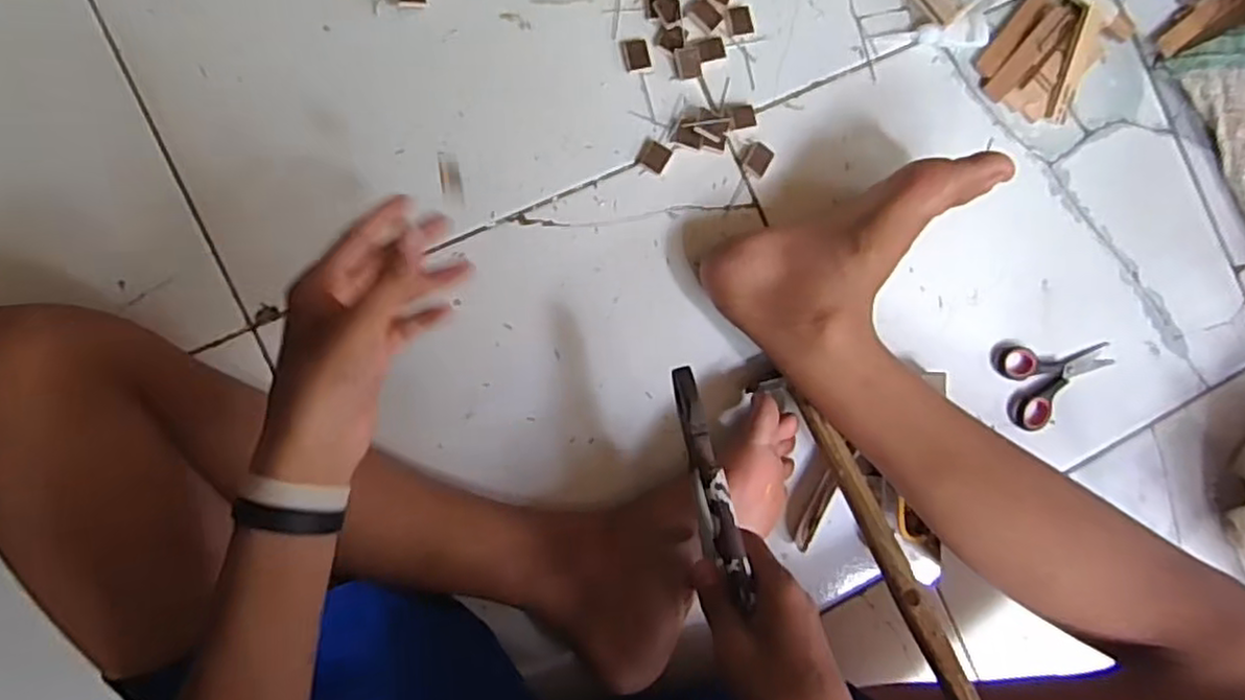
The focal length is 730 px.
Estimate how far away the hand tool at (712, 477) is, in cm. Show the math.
Opposite edges: (673, 369), (742, 611)
Real size across the line of sight ≈ 16.3 cm
Size in the image = √((742 - 673)² + (611 - 369)²) = 252 px
Depth = focal length × real size / size in the image = 730 × 16.3 / 252 = 47.2 cm
